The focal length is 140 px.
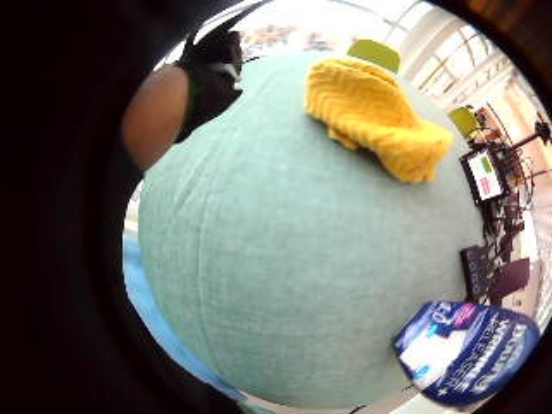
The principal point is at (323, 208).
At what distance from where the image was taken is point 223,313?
3.74 inches

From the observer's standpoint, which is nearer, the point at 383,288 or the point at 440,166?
the point at 383,288

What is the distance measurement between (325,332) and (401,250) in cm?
12.4

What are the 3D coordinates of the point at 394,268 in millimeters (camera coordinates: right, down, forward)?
(81, 68, 140)

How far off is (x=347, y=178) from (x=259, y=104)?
0.19 m

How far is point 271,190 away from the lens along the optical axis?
0.460ft

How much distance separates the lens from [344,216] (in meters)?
0.15

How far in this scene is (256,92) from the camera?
17.9cm

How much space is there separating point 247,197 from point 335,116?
0.13m

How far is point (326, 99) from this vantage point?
0.401ft

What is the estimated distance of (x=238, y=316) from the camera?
9.8 cm

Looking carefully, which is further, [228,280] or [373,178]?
[373,178]

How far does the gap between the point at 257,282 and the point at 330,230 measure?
8.9 cm

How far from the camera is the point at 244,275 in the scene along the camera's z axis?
113mm

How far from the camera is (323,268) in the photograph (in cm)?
12.9

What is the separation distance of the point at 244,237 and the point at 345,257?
10.4 cm

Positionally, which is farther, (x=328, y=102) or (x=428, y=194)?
(x=428, y=194)

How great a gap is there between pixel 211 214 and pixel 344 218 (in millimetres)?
145

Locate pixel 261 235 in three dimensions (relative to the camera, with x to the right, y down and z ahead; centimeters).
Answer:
(-6.0, 2.6, 12.7)

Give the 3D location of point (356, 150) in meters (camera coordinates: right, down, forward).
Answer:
(0.042, -0.074, 0.168)

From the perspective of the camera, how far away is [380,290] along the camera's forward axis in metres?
0.13
